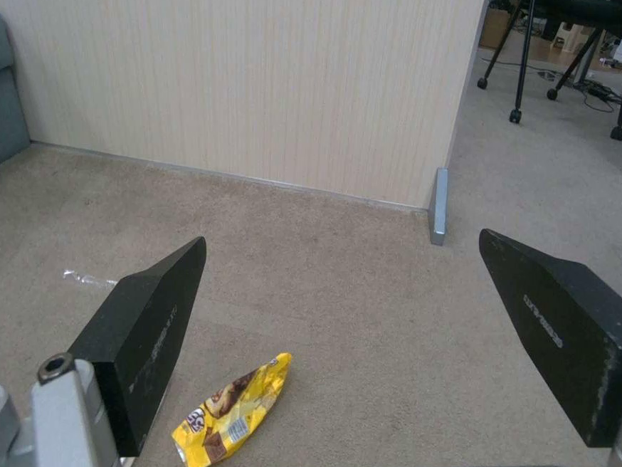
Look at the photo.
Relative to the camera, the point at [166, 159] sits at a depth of 43.0 in.
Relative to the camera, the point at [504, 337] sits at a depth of 28.7 in.
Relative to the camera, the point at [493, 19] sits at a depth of 92.8 in.
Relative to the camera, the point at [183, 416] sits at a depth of 21.4 in.
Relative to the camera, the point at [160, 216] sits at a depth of 35.8 in.
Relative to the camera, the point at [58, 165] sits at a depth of 40.4 in.
